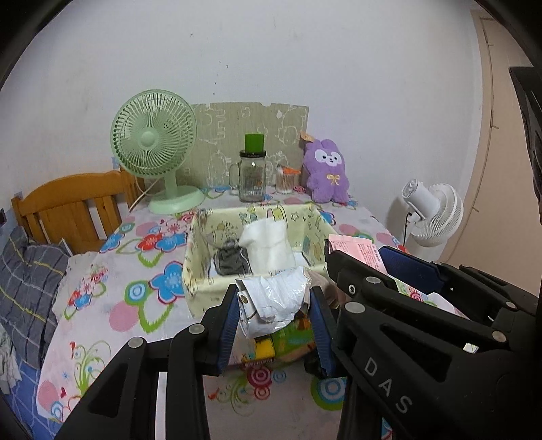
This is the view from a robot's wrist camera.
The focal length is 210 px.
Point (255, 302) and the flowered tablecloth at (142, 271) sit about 31.4 cm from each other.
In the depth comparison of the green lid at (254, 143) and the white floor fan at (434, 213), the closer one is the green lid.
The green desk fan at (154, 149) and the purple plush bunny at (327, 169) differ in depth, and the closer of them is the green desk fan.
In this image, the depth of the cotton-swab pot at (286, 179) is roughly 61.3 cm.
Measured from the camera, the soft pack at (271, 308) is 10.1 cm away.
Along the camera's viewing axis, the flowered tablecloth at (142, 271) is 31.7 cm out.
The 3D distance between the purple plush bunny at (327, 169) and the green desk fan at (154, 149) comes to 46.3 cm.
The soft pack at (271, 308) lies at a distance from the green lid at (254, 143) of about 48.5 cm.
